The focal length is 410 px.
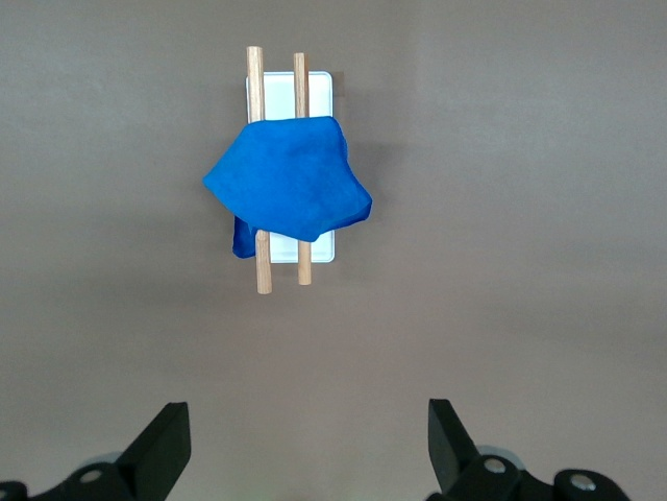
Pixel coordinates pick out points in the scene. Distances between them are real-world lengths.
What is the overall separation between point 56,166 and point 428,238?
497mm

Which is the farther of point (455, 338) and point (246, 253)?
point (455, 338)

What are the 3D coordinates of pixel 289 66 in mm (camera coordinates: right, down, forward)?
(-58, -232, 495)

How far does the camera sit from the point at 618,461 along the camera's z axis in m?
0.623

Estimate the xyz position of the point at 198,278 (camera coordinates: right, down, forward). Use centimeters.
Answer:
(-19.0, 3.2, 55.5)

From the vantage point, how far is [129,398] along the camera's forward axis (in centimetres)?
59.6

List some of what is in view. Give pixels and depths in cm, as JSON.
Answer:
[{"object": "tray", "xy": [319, 95], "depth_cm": 49.4}, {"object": "rods", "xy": [262, 265], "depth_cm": 41.9}, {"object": "towel", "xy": [290, 188], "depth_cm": 39.6}]

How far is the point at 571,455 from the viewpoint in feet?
2.037

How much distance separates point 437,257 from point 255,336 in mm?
277

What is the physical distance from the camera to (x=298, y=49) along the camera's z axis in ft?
1.610

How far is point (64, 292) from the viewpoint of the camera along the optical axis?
0.559 meters

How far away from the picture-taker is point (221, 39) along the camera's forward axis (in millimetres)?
487

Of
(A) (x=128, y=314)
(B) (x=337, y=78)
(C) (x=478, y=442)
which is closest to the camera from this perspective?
(B) (x=337, y=78)

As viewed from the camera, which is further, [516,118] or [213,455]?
[213,455]

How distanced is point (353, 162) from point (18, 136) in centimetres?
43.0

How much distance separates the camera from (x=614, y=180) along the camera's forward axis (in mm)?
526

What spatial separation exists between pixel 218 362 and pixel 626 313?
58.8 centimetres

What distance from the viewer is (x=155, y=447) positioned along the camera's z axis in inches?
4.77
